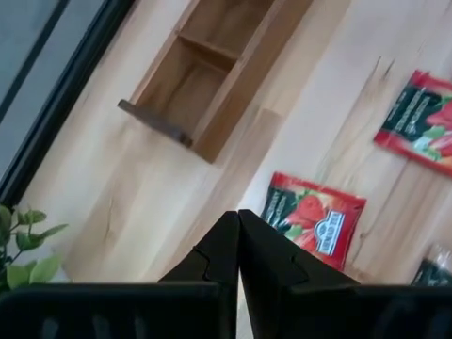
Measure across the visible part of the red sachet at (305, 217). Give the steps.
Physical size ≈ 7.0 cm
Endpoints: (265, 203), (352, 234)
Apparent size = √((352 - 265)² + (234 - 203)²) = 92 px
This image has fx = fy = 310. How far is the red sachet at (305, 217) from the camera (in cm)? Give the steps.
Distance = focal length × physical size / apparent size = 310 × 7.0 / 92 = 23.6 cm
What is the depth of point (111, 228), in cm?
30.2
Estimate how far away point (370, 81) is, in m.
0.250
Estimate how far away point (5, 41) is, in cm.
181.1
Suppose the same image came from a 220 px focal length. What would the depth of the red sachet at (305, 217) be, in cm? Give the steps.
Distance = focal length × physical size / apparent size = 220 × 7.0 / 92 = 16.7 cm
